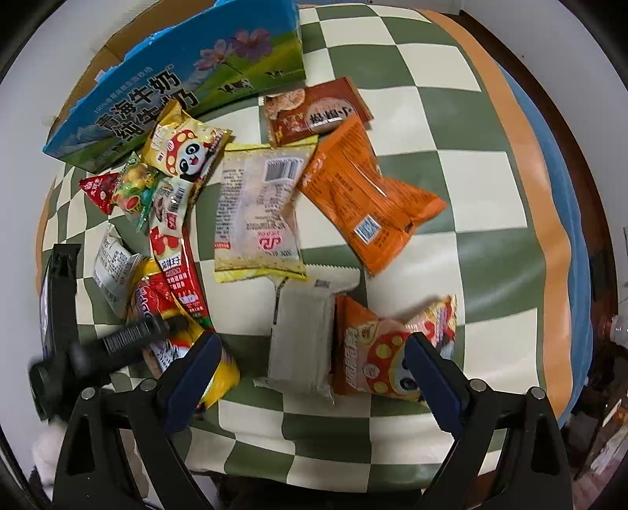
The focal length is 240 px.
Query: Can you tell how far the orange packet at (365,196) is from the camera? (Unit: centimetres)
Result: 16.5 cm
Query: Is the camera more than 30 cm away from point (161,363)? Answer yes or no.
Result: No
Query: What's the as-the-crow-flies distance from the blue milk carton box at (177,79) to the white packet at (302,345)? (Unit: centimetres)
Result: 26.4 cm
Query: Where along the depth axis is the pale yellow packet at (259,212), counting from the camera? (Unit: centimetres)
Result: 17.9 cm
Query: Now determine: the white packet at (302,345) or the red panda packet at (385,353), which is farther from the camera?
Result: The white packet
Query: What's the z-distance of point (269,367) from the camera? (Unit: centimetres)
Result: 18.0 cm
